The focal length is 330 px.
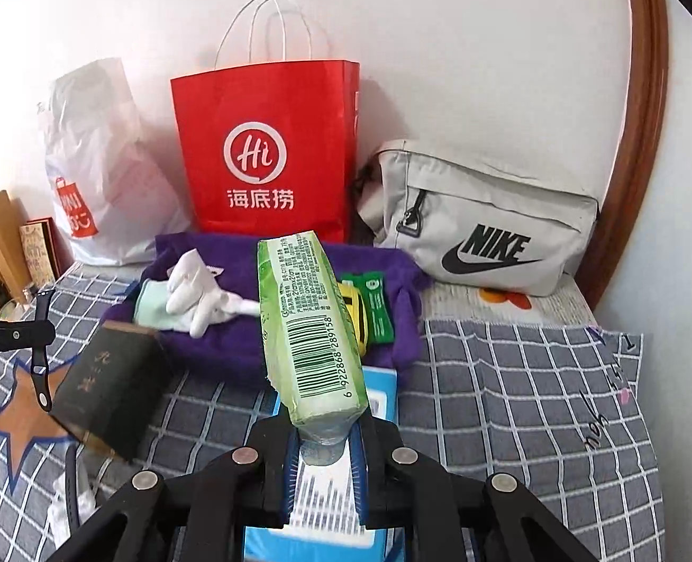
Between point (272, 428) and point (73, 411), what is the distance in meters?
0.232

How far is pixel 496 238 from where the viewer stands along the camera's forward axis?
15.23 inches

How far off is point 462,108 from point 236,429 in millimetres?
516

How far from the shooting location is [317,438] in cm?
9.6

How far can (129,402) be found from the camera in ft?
0.717

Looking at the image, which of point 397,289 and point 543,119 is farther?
point 543,119

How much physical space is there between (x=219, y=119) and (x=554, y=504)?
21.76 inches

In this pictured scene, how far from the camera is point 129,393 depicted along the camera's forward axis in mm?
218

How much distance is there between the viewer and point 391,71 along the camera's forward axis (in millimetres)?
409

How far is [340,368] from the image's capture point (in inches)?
3.70

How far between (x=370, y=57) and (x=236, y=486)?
512 mm

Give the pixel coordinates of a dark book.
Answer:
[112, 383]

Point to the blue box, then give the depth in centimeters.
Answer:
(318, 537), 14.5 centimeters

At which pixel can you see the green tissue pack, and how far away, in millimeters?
(310, 331), 102 millimeters

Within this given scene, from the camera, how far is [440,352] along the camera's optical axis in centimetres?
33.7

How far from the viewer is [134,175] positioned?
1.214 ft

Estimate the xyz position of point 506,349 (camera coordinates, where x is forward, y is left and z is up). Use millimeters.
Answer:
(347, -191, -77)

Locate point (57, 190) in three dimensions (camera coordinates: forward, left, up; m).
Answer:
(0.333, 0.427, 0.152)

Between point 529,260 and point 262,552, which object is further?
point 529,260

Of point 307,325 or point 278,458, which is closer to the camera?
point 278,458
